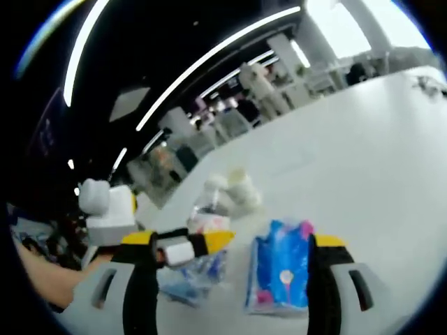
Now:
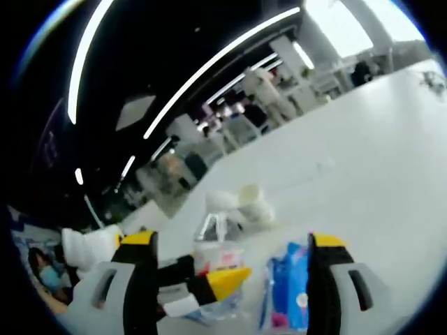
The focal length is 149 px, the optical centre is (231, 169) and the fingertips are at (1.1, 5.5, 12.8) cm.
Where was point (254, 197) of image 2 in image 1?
[241, 178]
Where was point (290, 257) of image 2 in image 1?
[273, 235]
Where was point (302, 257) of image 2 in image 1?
[286, 236]
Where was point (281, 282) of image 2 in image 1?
[265, 260]
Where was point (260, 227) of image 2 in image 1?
[246, 209]
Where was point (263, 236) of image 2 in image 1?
[249, 218]
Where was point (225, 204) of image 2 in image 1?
[215, 183]
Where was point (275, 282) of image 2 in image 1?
[259, 260]
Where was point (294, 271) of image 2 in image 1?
[277, 248]
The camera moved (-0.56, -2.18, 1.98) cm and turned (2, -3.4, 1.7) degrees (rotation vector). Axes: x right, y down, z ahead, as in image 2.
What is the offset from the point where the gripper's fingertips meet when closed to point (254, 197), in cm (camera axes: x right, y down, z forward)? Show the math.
Match in image 1: (241, 178)
Lens distortion: too large to triangulate
Depth by eye ≈ 27.6 cm
Right of the camera ≈ 4.5 cm
Down from the camera ≈ 5.4 cm
Offset = (right, down, depth) − fingertips = (4.5, 5.4, 27.6) − (1.1, 5.5, 12.8) = (3.4, -0.1, 14.8) cm
If I closed now, would that point be between the fingertips? no
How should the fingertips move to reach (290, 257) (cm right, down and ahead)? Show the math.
Match in image 1: (273, 235)
Lens distortion: too large to triangulate
Depth by eye ≈ 16.5 cm
Right of the camera ≈ 8.1 cm
Down from the camera ≈ 12.1 cm
Offset = (right, down, depth) − fingertips = (8.1, 12.1, 16.5) − (1.1, 5.5, 12.8) = (7.0, 6.6, 3.7) cm
If I closed now, would that point be between the fingertips? no
